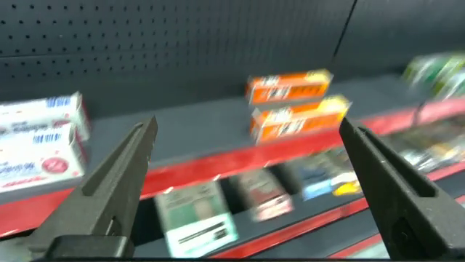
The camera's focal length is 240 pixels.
What would you say the width of the orange box at column 299, row 86 is? (Unit: inches) 2 in
Depth to the orange box at column 299, row 86, please. (Unit: inches) 20 in
